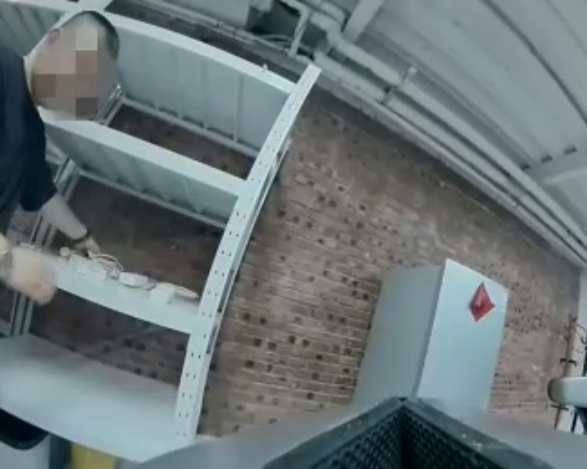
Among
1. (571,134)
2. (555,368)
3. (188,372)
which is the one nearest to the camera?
(188,372)

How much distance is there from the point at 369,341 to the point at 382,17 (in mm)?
2023

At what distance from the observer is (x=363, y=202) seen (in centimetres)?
171.5

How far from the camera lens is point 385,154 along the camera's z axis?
1824 mm

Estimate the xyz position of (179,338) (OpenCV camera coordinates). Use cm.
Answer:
(-59.4, 49.8, 136.4)

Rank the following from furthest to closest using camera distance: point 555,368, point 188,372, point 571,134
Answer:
1. point 555,368
2. point 571,134
3. point 188,372

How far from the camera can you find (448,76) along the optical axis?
1598 millimetres

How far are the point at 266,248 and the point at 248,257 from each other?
0.353ft

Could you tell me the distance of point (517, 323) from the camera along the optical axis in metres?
1.846

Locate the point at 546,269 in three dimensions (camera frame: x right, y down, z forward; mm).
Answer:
(2679, 326, 2079)

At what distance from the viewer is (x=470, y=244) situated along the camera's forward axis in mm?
1864

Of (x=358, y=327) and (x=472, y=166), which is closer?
(x=358, y=327)

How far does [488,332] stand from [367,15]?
186.1 cm

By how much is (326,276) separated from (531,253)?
7.372 ft

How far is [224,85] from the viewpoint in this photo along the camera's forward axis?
3.600 feet

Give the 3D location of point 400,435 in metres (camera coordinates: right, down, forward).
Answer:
(0.034, 0.074, 0.078)

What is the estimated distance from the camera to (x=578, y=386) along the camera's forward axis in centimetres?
12.0

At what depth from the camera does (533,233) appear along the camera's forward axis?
2.106 m

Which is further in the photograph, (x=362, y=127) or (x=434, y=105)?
(x=362, y=127)

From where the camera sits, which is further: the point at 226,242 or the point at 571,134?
the point at 571,134

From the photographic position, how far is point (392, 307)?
4.396ft

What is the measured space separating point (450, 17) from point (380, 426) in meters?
1.980

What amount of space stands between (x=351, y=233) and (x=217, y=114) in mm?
972
